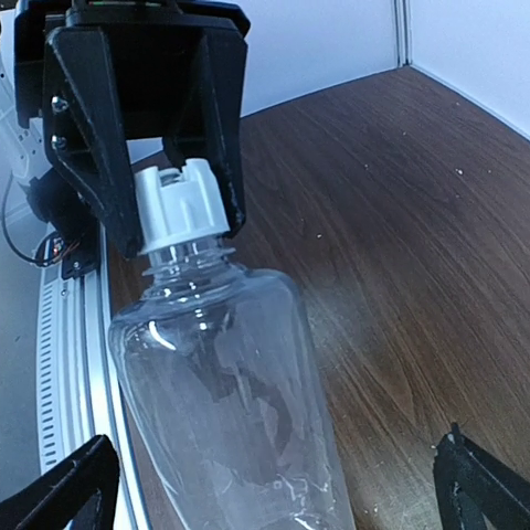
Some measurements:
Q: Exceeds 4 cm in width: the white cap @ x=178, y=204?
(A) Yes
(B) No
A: B
